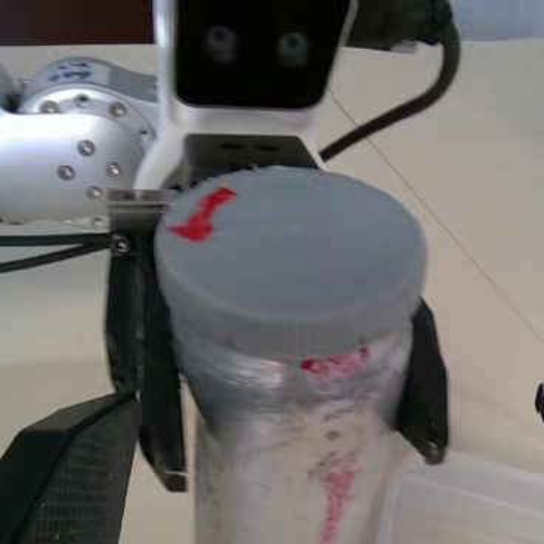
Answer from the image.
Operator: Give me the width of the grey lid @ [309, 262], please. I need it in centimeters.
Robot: 4 cm
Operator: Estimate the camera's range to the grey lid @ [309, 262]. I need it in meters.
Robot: 0.09 m
